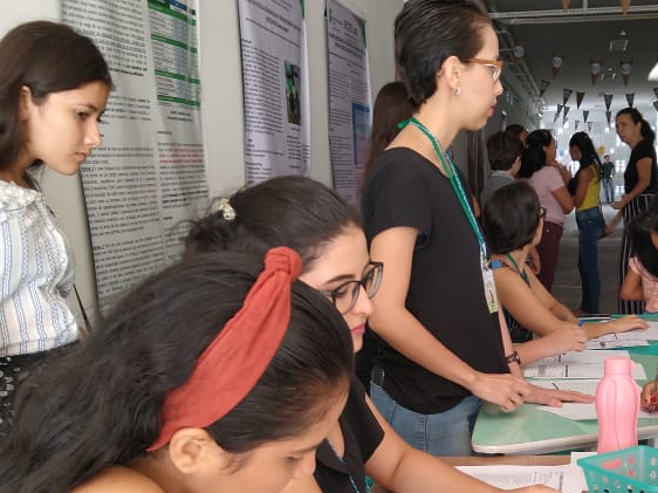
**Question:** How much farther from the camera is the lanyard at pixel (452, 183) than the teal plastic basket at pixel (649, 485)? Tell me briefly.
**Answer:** About 0.68 m further away.

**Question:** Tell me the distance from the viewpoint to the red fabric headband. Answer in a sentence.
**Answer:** It's about 1.20 m away.

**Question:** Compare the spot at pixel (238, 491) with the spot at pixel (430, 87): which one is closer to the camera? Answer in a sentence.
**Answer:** The spot at pixel (238, 491) sits closer.

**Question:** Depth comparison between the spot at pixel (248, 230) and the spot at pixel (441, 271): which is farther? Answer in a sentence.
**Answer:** The spot at pixel (441, 271) sits farther back.

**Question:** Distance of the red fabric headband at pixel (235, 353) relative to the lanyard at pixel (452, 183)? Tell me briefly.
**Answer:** Around 1.32 m, point to point.

